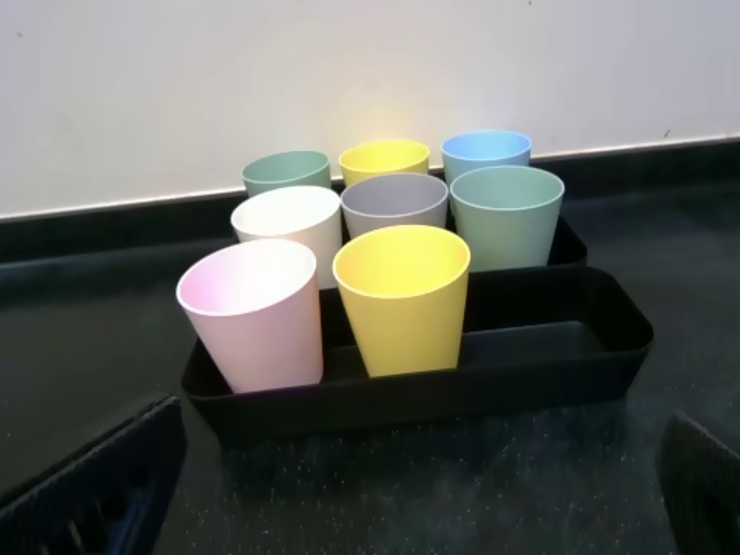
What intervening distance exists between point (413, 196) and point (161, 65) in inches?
10.08

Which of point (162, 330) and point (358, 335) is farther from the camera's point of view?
point (162, 330)

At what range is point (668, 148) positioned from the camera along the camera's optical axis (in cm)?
46.6

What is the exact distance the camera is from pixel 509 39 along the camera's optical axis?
42.9cm

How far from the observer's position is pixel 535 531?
0.729 feet

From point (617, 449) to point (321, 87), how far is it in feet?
1.20

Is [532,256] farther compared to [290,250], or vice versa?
[532,256]

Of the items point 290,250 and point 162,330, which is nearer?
point 290,250

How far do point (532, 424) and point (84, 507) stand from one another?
0.790 feet

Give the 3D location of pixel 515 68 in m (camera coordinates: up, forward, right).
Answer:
(0.187, 0.440, 0.131)

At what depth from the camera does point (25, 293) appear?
47.1 centimetres

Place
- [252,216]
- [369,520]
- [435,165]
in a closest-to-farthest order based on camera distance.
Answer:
[369,520]
[252,216]
[435,165]

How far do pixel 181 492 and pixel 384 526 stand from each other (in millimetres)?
112

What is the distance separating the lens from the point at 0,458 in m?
0.31

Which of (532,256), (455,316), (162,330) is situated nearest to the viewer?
(455,316)

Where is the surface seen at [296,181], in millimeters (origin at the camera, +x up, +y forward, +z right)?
(76, 399, -57)

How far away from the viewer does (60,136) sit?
47.2 cm

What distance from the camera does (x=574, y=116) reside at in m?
0.46

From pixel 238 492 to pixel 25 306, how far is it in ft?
1.03

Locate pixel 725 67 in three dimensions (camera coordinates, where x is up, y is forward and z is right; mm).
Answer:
(195, 444, 330)

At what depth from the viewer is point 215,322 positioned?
252mm

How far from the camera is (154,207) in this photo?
49.4 cm

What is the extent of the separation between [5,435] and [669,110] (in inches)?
23.37
